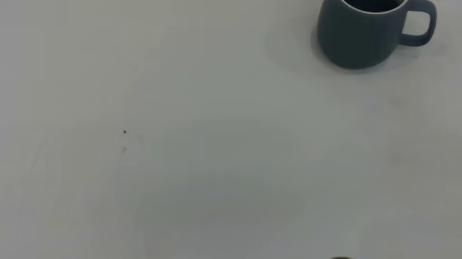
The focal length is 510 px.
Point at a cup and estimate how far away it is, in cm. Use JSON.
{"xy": [361, 31], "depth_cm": 52.9}
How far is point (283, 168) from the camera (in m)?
0.530
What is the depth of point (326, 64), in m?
0.587
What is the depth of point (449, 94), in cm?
57.5
